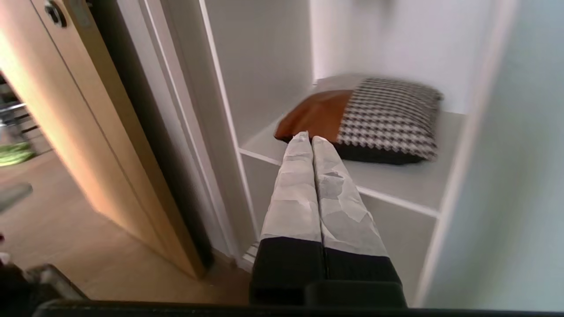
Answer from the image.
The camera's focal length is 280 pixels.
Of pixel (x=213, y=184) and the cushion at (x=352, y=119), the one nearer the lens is the cushion at (x=352, y=119).
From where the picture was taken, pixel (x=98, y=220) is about 1509 mm away.
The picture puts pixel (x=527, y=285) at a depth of 464 mm.
